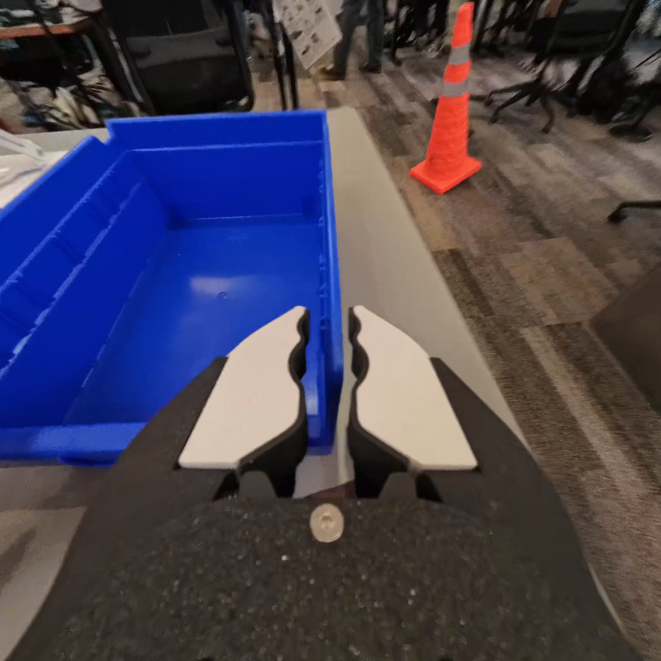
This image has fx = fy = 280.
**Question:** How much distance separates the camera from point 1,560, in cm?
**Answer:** About 15.6 centimeters.

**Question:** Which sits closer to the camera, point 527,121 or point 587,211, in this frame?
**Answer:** Point 587,211.

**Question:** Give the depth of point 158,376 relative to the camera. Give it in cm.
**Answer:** About 22.0 centimeters.

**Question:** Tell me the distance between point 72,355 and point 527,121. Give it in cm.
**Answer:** About 312.7 centimeters.

